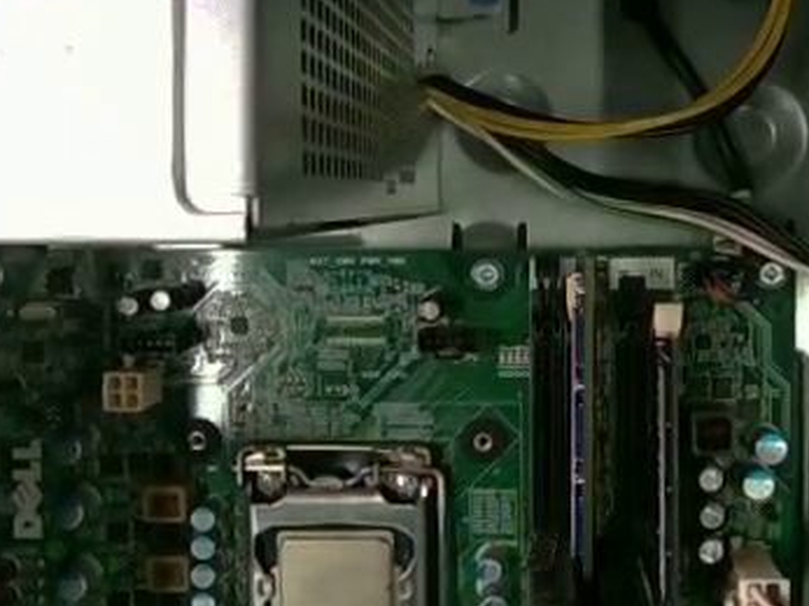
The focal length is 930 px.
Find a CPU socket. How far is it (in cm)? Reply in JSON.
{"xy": [346, 518], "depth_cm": 23.4}
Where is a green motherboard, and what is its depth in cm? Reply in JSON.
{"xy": [180, 453], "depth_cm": 24.1}
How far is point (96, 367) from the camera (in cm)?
24.2
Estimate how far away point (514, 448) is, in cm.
23.8
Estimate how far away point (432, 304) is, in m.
0.234
